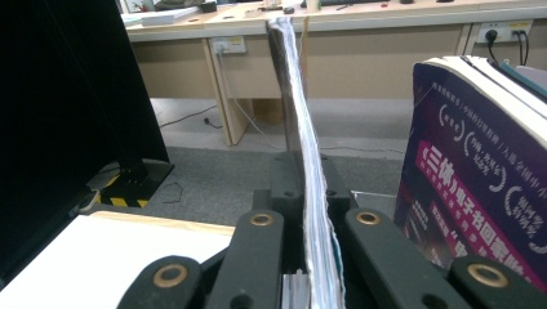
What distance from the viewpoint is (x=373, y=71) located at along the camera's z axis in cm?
134.8

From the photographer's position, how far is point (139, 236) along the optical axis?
437 mm

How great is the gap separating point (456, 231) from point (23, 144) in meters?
1.487

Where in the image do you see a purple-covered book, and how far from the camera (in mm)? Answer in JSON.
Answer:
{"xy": [476, 174], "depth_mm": 142}

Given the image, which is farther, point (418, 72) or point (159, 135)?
point (159, 135)

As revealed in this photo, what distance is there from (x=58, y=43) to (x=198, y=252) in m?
1.209

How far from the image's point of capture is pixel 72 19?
1108 millimetres

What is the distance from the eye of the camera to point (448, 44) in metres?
1.204

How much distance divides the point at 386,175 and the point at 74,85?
62.48 inches

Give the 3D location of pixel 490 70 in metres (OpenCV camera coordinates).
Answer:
(0.127, -0.050, 0.162)

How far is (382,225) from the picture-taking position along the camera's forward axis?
68 millimetres

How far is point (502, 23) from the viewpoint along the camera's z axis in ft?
3.639

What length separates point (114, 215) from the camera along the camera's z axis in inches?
19.33

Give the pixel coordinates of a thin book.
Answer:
(299,116)

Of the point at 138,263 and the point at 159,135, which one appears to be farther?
the point at 159,135

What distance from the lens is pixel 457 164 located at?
0.533 ft

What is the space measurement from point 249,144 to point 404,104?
1188mm

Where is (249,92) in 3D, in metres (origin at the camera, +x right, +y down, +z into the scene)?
(-0.134, -0.353, 1.574)

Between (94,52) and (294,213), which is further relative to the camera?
(94,52)
